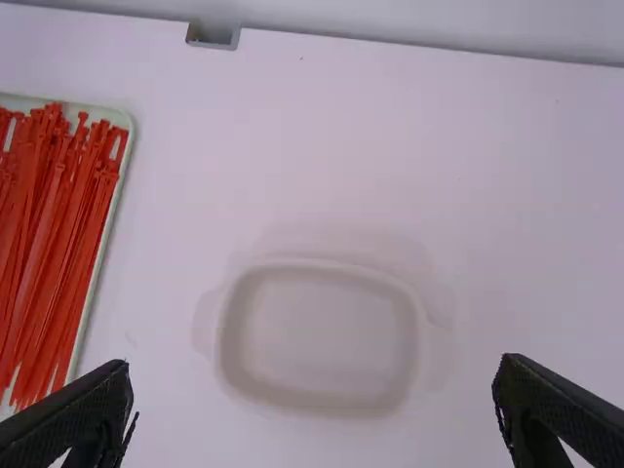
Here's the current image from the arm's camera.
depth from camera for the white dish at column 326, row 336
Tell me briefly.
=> Its depth is about 38.7 cm.
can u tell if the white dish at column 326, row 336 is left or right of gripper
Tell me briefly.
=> Right, that's it.
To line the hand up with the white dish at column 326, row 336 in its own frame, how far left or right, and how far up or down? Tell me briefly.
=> Shift 1.1 cm to the right and 18.6 cm down.
